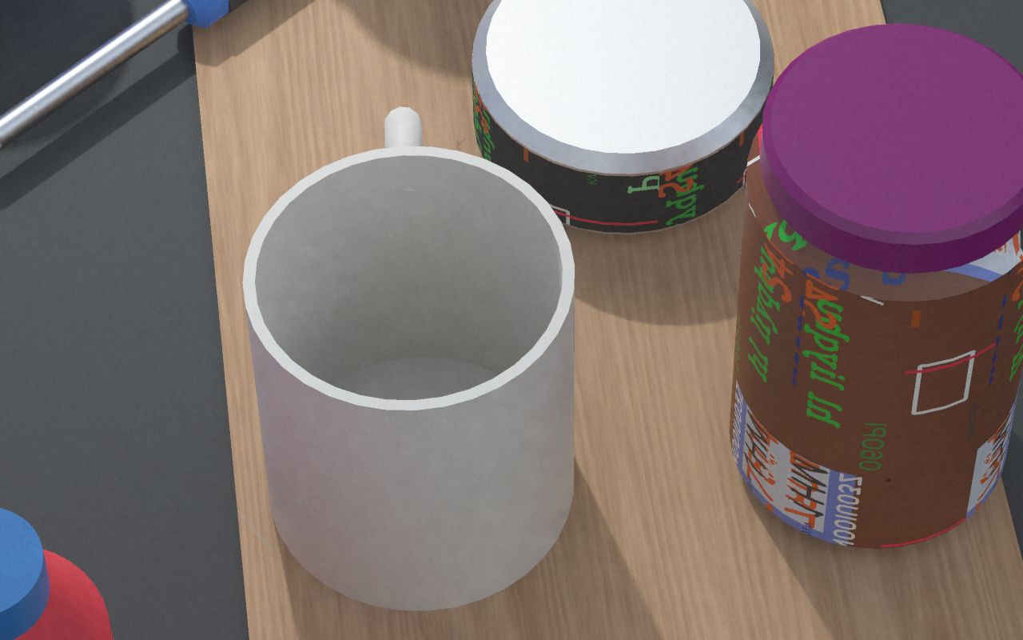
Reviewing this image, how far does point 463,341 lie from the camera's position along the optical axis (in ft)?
3.045

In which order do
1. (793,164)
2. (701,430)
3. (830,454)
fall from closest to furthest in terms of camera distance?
(793,164) → (830,454) → (701,430)

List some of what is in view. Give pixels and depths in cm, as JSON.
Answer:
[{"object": "mug", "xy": [414, 321], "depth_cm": 92.3}, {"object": "can", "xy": [622, 105], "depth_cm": 94.9}]

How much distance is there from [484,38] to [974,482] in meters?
0.192

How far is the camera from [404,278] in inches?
35.74

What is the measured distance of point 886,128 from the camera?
0.815 meters

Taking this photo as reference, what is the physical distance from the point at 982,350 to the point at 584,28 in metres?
0.184

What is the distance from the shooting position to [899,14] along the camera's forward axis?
1018 mm

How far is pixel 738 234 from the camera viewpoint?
966 mm

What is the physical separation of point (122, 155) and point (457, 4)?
0.363 ft

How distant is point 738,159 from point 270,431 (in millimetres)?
170

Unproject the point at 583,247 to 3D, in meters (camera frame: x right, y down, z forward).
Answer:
(0.020, -0.020, 0.964)

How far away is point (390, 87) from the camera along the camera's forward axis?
1000mm

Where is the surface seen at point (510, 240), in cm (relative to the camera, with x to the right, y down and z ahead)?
(0.0, -2.0, 88.0)

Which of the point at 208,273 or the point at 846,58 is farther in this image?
the point at 208,273

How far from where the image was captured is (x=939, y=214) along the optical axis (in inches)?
31.48

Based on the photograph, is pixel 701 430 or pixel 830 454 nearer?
pixel 830 454

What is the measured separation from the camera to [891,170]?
2.649 feet
